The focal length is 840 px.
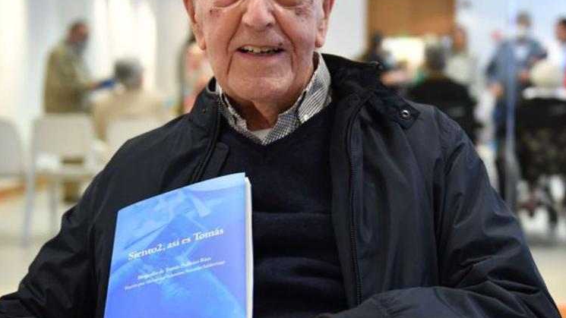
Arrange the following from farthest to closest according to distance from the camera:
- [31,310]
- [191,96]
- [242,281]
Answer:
[191,96]
[31,310]
[242,281]

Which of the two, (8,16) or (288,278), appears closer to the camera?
(288,278)

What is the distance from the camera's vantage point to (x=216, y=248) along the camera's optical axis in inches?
43.2

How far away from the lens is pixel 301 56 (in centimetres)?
137

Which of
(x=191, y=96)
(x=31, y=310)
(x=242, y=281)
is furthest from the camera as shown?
(x=191, y=96)

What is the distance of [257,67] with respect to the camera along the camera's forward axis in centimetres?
134

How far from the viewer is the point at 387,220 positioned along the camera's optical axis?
1239mm

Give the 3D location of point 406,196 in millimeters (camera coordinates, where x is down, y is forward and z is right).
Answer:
(57, 1245, 184)

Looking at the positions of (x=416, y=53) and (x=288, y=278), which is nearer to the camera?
(x=288, y=278)

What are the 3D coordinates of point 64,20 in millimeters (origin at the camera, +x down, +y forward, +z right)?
(-765, 4729, -1199)

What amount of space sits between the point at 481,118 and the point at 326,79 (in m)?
3.41

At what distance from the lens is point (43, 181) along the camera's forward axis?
469 centimetres

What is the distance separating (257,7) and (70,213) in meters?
0.45

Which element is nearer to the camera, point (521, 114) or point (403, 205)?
point (403, 205)

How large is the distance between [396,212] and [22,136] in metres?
3.87

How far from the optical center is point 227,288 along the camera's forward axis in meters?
1.07

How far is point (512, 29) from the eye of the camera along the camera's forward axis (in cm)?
458

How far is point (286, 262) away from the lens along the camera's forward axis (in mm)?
1262

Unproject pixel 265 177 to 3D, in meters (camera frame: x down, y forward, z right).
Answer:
(0.03, 1.32, -0.03)

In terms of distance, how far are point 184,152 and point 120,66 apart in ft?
11.1

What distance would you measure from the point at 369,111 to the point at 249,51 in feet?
0.71

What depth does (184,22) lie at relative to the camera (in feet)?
14.4

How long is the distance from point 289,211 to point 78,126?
347 centimetres
